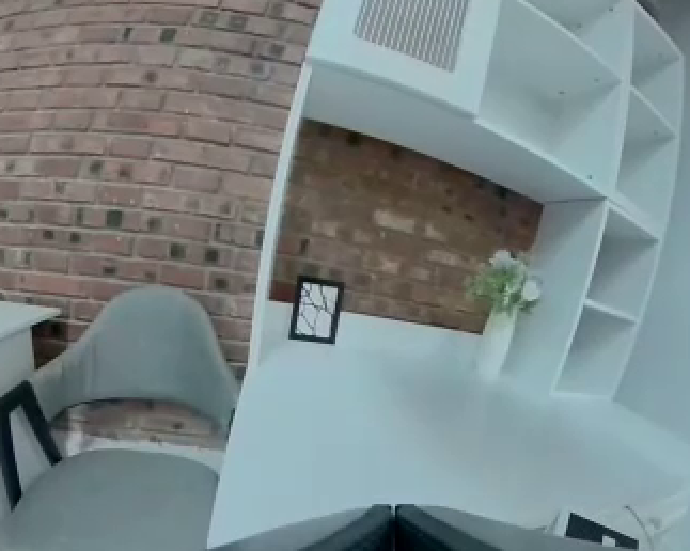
The depth at the spot at (325, 124) is 32 inches.
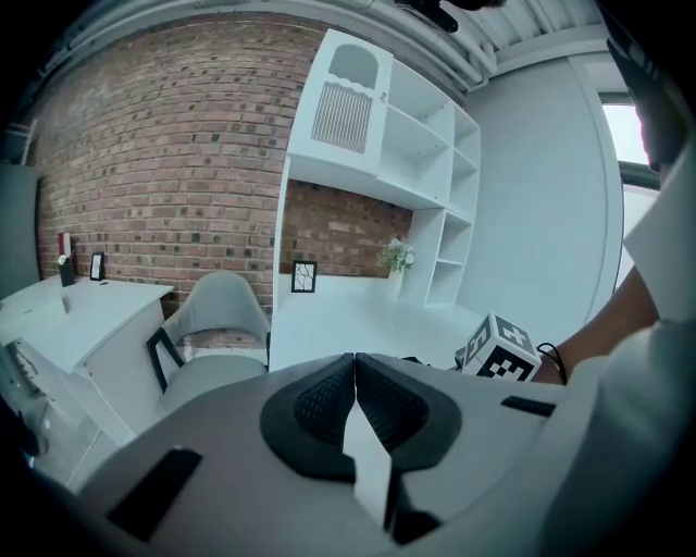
The depth at the spot at (284, 342) is 16 inches.
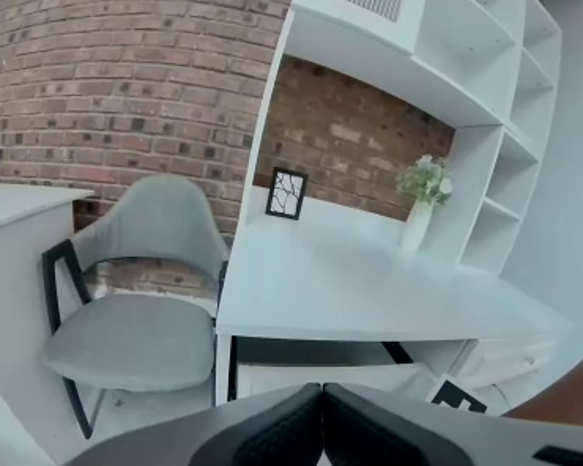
The depth at the spot at (445, 236) is 30 inches.
